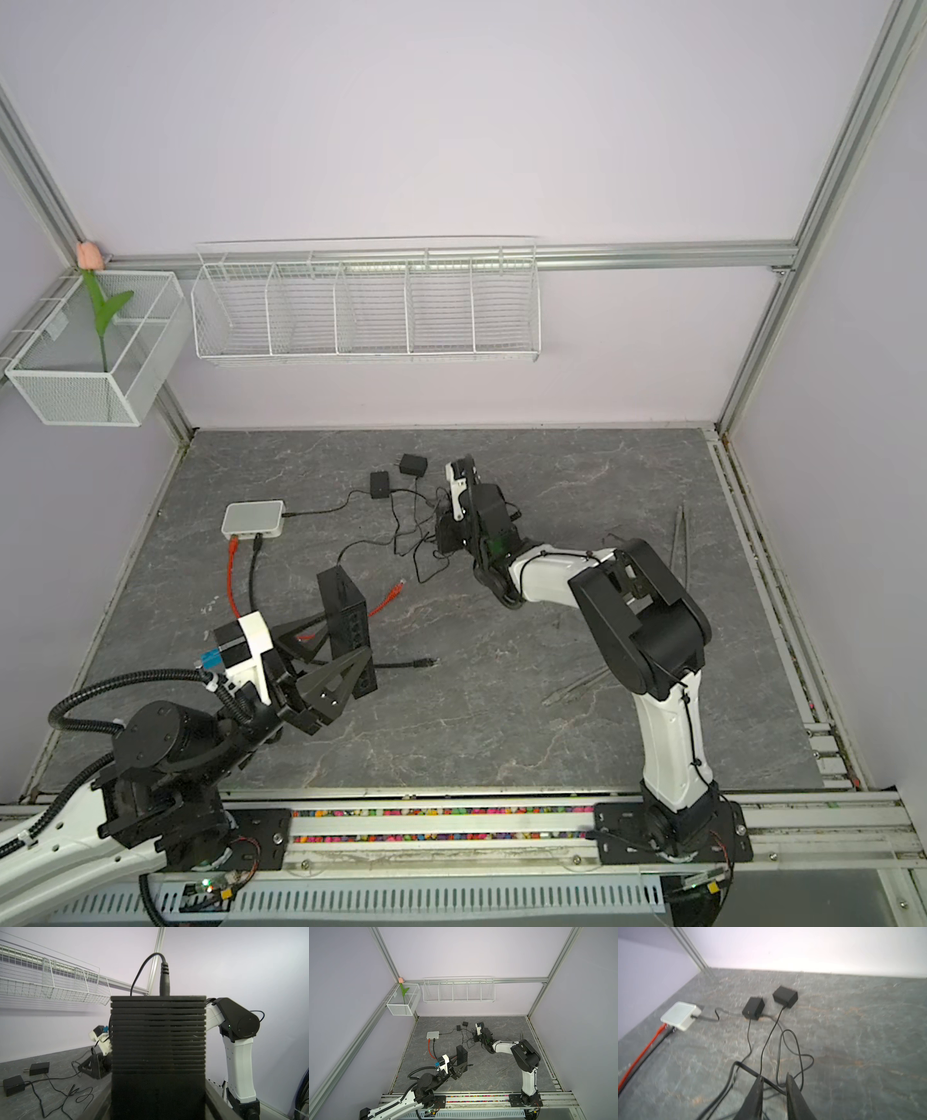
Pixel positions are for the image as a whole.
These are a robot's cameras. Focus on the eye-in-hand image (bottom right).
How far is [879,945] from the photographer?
230 millimetres

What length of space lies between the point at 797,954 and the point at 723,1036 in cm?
29.4

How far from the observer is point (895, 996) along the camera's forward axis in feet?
0.68

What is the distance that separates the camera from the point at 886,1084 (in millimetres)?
142

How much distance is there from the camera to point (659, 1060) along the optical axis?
26.4 centimetres

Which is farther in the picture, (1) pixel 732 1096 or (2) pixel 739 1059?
(2) pixel 739 1059

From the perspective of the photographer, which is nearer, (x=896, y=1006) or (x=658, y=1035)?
(x=896, y=1006)

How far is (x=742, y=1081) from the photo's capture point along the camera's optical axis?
18.9 centimetres

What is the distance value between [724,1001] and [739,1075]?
0.22 meters

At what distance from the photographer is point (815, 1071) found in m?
0.17

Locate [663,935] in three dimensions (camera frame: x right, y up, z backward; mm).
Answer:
(-439, 314, -430)

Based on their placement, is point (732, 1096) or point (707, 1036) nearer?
point (732, 1096)

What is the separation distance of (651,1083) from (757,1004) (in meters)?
0.27

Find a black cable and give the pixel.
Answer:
(748, 1069)

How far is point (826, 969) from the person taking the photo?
0.30 meters

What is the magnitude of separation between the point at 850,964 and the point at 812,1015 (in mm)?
173

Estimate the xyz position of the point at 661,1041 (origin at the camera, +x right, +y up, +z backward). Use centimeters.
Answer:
(-29.9, -5.3, -28.7)

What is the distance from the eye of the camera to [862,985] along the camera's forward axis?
0.24m
